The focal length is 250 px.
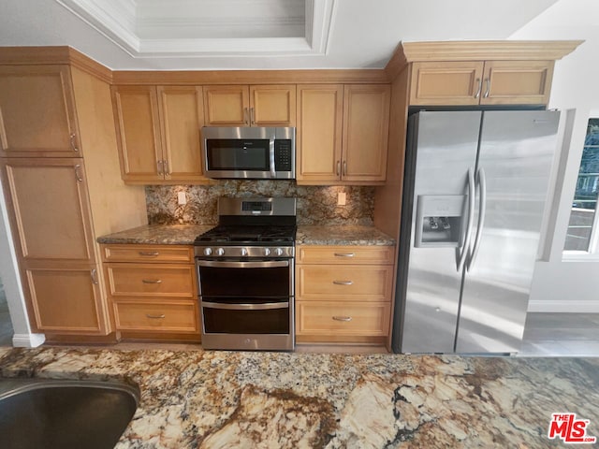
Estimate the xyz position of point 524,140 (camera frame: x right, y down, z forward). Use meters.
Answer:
(1.52, -0.56, 1.67)

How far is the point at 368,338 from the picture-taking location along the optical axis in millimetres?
2213

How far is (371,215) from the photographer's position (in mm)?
2539

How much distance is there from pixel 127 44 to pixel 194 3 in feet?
1.83

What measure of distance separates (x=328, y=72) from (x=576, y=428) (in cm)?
230

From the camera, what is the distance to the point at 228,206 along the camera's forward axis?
2.51 metres

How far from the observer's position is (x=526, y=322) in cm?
251

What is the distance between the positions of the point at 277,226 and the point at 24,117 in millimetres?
2069

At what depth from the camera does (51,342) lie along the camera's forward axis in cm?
224

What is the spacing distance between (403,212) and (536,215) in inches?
35.0

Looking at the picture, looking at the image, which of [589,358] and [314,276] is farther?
[314,276]

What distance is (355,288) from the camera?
2070mm

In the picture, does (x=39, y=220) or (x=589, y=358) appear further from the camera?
(x=39, y=220)

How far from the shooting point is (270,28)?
1.85 meters

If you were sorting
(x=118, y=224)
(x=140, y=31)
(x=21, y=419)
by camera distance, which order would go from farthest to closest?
1. (x=118, y=224)
2. (x=140, y=31)
3. (x=21, y=419)

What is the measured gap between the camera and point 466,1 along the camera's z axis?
135 cm

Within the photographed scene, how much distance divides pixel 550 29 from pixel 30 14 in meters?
3.87

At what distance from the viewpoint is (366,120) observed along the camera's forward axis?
2.13 metres

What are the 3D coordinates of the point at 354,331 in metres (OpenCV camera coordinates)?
(0.47, 0.92, 2.14)

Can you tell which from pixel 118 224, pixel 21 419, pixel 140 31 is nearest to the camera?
pixel 21 419

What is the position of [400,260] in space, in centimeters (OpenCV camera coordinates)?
(80, 29, 197)

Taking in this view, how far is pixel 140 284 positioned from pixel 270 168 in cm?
147
